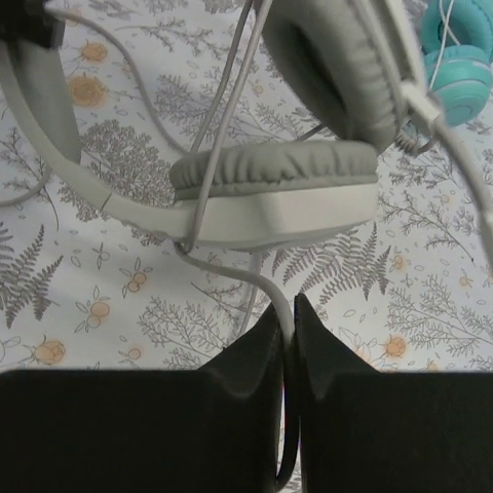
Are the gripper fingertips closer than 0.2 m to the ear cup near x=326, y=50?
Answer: Yes
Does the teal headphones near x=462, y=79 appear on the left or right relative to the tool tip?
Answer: Right
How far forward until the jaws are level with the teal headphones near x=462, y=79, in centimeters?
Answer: 28.2 cm
